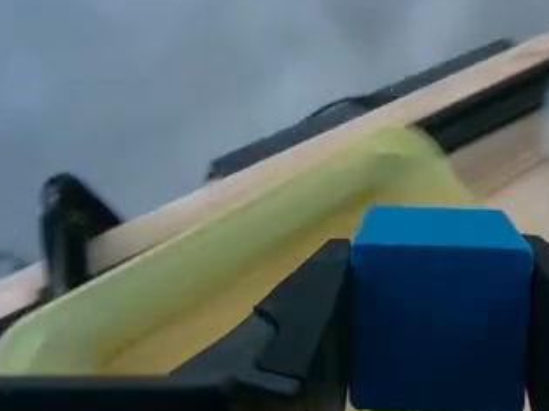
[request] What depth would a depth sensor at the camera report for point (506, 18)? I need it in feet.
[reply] 4.4 feet
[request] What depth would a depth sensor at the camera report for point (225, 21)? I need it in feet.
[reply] 4.6 feet
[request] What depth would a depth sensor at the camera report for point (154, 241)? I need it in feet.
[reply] 1.0 feet
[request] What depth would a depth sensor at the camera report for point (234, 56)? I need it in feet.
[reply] 4.5 feet
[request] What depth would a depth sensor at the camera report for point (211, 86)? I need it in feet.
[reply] 4.4 feet
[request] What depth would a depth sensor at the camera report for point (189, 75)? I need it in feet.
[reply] 4.4 feet
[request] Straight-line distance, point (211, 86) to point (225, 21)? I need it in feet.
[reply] 0.6 feet
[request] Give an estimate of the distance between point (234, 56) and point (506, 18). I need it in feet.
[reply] 2.3 feet
